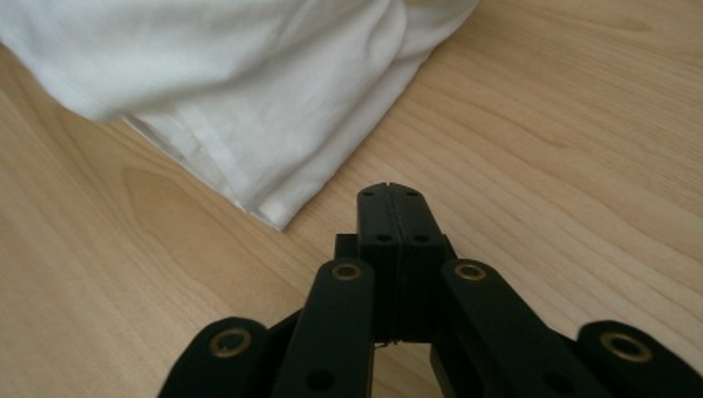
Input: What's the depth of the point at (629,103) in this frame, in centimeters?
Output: 16.5
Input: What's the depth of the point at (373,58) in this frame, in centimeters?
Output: 15.0
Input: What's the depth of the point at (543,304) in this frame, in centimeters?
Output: 12.8
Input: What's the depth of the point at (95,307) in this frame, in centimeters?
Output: 13.8
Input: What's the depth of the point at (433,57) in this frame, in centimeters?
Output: 18.4
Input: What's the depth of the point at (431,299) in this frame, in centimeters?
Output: 8.1
